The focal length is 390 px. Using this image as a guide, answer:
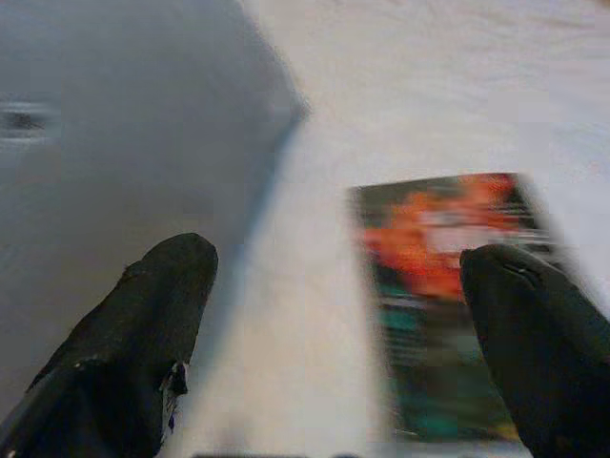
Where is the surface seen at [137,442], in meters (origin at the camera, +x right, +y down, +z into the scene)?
(-0.029, 0.036, 0.066)

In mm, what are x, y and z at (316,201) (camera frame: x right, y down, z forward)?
(7, -23, 326)

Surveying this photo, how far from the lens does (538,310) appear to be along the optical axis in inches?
2.78

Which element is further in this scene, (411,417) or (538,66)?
(538,66)

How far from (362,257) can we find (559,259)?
14.8 centimetres

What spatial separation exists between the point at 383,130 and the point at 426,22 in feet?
1.369

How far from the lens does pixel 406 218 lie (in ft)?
1.025

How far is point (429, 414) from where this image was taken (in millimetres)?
210

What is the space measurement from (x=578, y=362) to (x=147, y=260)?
3.25 inches

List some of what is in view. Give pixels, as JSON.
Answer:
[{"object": "book", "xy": [449, 295]}]

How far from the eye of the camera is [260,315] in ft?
0.828

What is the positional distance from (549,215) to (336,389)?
23.7cm

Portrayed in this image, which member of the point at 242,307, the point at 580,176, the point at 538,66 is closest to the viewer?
the point at 242,307

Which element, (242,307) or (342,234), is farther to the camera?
(342,234)

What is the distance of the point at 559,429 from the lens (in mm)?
65

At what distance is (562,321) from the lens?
66mm

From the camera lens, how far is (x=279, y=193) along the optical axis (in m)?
0.335

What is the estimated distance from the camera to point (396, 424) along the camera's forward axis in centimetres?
20.8
